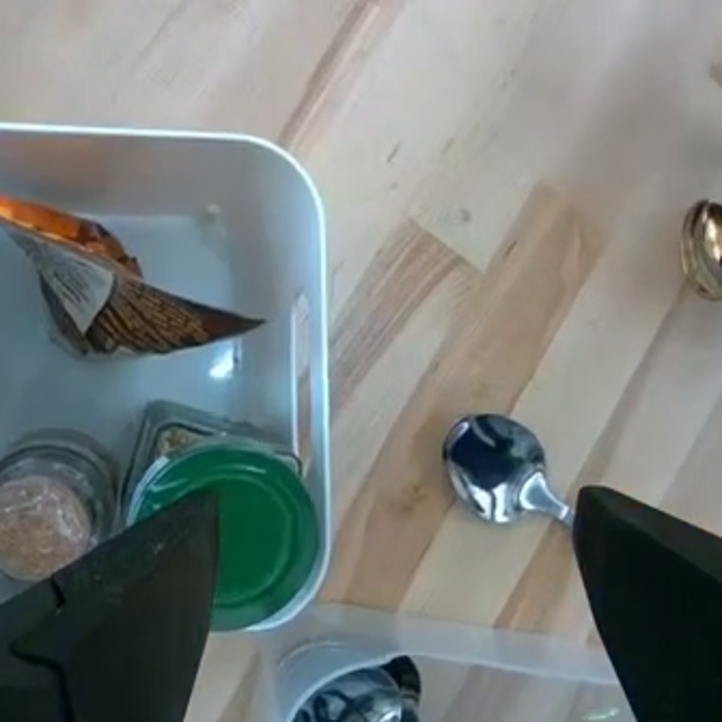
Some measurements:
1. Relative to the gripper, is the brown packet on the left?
Yes.
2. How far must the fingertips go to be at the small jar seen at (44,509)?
13.0 centimetres.
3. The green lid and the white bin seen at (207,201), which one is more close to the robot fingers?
The green lid.
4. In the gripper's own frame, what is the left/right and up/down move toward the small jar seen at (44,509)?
9.4 centimetres to the left, 4.4 centimetres down.
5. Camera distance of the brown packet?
18.8 centimetres.
